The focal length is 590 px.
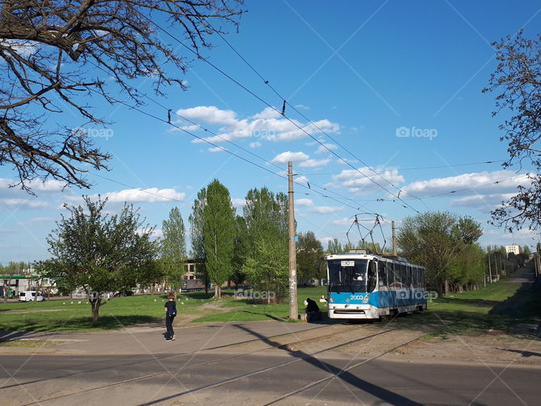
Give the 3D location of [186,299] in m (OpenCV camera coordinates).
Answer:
(-10.64, 12.17, 74.20)

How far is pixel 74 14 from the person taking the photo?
41.3 ft

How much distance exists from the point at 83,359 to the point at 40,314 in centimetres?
3023

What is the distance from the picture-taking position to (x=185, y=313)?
140 feet

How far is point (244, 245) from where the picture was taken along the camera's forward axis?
2925 inches

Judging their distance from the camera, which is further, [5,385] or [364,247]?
[364,247]

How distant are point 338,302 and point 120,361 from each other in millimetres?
14133

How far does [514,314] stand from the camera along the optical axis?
1349 inches

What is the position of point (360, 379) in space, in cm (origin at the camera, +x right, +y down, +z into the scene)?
(177, 348, 1184)

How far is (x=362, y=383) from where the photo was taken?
11348 millimetres

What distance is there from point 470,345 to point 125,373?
1055cm

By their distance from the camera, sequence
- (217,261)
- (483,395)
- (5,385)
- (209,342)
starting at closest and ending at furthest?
(483,395)
(5,385)
(209,342)
(217,261)

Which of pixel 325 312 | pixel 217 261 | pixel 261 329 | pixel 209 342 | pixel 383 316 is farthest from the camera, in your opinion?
pixel 217 261

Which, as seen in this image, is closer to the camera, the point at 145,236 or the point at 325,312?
the point at 145,236

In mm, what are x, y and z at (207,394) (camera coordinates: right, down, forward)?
(-1122, 3390, 10495)

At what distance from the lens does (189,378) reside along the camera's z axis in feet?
40.5

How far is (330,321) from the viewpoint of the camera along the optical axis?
30.8 meters

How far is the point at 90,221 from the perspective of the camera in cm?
2751

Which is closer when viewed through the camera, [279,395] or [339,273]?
[279,395]

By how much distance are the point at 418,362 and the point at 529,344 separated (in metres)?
5.59

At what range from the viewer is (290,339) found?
2039 cm

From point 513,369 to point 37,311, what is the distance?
46362 mm

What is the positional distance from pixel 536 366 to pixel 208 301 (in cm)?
5549
